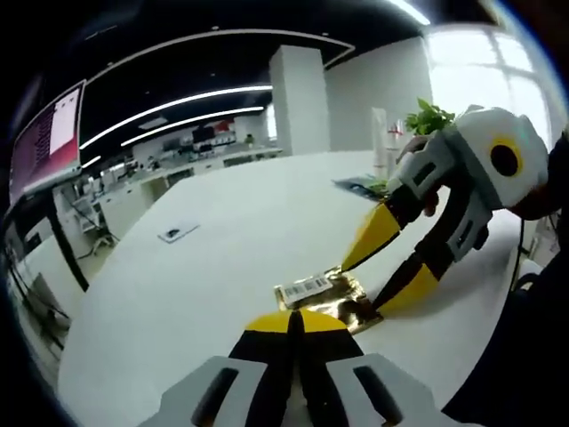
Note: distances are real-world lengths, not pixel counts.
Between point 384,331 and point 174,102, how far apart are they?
539.6 cm

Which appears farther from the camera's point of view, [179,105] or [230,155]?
[179,105]

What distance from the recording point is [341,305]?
0.414ft

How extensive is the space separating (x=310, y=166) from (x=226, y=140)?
16.752ft

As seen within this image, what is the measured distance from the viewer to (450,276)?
0.127 meters

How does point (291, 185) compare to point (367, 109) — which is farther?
point (367, 109)

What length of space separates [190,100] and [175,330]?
579.1 cm

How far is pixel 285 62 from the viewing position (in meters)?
2.107

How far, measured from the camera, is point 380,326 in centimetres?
10.5

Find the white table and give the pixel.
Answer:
[223,205]

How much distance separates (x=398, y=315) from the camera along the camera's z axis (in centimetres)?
10.9

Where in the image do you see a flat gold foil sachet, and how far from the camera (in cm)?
[324,294], 13.8 cm

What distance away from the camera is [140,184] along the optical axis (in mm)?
1820

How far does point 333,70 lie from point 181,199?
13.826 ft

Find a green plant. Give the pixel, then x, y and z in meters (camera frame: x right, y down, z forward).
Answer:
[427, 116], at (0.744, -0.609, 0.721)

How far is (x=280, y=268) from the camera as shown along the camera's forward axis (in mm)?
176

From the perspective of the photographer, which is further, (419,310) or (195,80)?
(195,80)

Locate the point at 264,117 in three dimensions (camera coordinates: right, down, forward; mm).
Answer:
(-852, -3147, 4849)

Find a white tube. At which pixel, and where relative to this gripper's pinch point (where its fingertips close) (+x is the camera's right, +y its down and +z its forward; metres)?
(381, 143), offset (0.219, -0.251, 0.272)

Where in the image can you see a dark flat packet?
(361,187)

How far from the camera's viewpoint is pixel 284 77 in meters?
2.224

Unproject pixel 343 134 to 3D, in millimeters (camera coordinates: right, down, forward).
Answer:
(1034, -1872, 3492)
